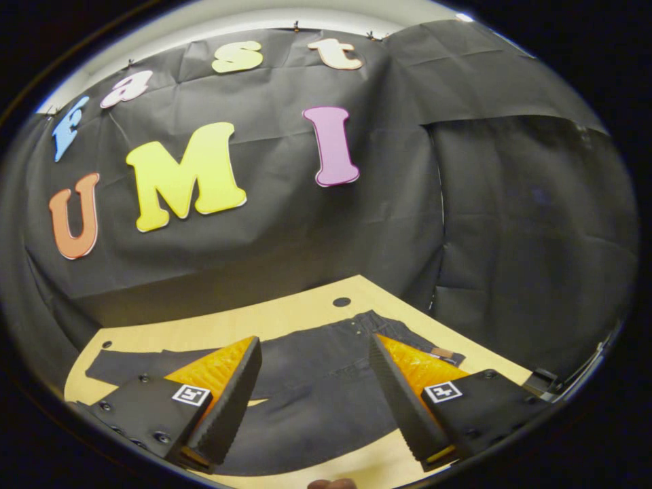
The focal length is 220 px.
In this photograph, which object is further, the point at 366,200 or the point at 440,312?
the point at 440,312

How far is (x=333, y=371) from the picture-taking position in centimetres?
34.3

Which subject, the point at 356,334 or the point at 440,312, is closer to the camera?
the point at 356,334

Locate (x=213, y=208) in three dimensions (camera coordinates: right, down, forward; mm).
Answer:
(-305, -115, 530)

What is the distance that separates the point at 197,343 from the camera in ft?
1.492

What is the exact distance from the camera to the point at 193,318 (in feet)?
1.950

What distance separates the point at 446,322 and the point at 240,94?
1.380m

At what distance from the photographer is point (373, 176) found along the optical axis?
717 mm

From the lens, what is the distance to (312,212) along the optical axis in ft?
2.155

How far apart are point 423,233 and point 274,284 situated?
63.3 centimetres

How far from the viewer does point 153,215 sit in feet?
1.510

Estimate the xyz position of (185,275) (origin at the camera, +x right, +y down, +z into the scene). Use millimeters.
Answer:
(-418, 103, 548)

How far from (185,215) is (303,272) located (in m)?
0.419

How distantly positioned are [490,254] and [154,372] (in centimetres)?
124.6

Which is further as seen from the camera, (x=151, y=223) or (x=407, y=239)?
(x=407, y=239)

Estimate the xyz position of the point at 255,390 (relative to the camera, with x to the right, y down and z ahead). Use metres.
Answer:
(-0.124, 0.305, 0.299)

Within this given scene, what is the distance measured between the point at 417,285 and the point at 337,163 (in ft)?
2.227

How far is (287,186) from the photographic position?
58.7cm

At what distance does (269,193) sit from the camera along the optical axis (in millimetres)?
576

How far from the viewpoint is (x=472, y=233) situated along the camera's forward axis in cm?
79.8

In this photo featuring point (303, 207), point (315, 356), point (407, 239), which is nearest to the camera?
point (315, 356)

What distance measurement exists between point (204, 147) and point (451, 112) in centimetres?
91.8

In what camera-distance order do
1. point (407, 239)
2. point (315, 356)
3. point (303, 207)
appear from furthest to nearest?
point (407, 239)
point (303, 207)
point (315, 356)
